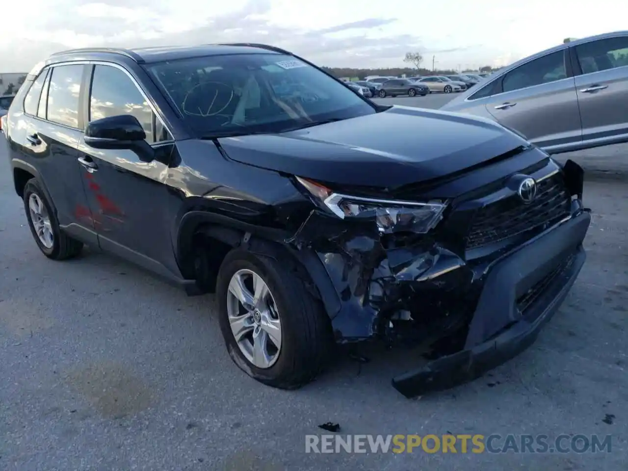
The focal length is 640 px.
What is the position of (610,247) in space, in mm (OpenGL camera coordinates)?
(2451, -95, -5273)

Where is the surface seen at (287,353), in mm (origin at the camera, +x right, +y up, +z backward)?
(-135, -591, -3211)

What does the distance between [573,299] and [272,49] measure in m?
2.98

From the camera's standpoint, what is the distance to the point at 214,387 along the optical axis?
351 cm

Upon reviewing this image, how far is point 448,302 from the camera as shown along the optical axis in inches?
114

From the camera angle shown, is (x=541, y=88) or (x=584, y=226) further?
(x=541, y=88)

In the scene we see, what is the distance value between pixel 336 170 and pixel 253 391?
1298mm

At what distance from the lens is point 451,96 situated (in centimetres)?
3912

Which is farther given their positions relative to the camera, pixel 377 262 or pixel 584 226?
pixel 584 226

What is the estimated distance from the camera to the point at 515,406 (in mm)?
3094

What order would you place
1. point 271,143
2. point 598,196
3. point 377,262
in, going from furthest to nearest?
point 598,196
point 271,143
point 377,262

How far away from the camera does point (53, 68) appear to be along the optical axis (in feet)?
17.9

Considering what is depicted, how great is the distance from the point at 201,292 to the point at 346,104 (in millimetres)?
1699

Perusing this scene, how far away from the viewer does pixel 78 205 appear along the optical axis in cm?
491

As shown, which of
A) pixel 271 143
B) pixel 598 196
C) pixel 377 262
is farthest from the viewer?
pixel 598 196

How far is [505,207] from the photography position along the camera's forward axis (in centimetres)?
311

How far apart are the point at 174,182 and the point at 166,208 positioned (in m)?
0.20

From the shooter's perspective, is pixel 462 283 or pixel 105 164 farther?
pixel 105 164

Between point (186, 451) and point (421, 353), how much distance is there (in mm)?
1401

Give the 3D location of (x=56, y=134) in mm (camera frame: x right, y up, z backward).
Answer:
(-2037, 798, -5051)

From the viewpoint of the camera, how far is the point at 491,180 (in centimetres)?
312

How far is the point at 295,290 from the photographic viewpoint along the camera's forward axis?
308cm

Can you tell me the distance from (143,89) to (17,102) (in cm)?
261
